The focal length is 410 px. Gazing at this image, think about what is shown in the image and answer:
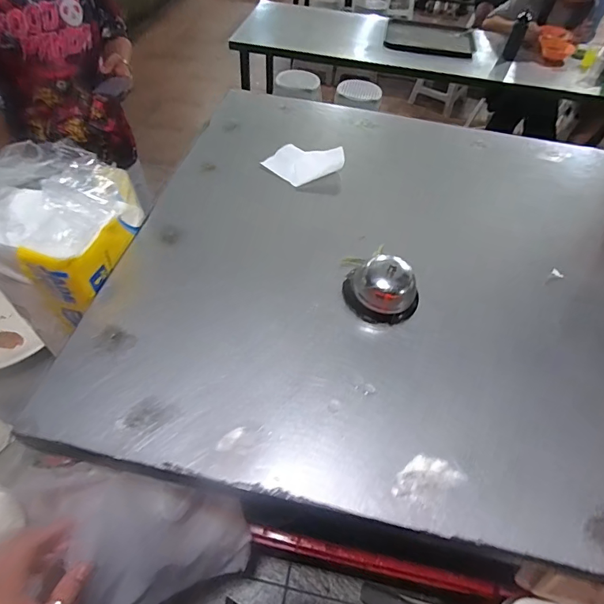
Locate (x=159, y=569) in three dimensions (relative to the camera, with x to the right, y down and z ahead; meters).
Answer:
(-0.165, 0.310, 0.477)

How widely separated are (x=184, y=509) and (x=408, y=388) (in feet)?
0.955

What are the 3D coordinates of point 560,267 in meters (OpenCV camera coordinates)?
(0.309, -0.042, 0.491)

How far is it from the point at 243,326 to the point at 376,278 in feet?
0.476

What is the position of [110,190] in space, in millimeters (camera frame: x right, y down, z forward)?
(-200, -117, 429)

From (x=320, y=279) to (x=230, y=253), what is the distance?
0.109 m

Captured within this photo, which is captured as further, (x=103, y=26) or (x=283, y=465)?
(x=103, y=26)

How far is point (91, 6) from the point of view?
115.4 centimetres

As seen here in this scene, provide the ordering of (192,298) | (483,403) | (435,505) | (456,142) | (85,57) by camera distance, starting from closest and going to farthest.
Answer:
(435,505)
(483,403)
(192,298)
(456,142)
(85,57)

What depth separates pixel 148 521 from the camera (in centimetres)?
44.9

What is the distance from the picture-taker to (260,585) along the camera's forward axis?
47.67 inches

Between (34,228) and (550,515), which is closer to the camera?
(550,515)

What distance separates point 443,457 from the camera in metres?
0.354

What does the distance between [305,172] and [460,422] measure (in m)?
0.380

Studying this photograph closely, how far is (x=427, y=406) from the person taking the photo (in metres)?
0.379

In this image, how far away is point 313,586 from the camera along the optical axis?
1.216 metres

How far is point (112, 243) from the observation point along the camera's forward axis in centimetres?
43.3

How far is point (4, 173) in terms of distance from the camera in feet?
1.358

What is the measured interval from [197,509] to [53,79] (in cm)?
121.3

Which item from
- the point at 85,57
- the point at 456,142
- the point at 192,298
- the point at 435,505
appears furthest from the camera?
the point at 85,57

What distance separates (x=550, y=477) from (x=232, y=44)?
7.608 feet

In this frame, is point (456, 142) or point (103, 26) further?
point (103, 26)

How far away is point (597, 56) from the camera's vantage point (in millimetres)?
1922
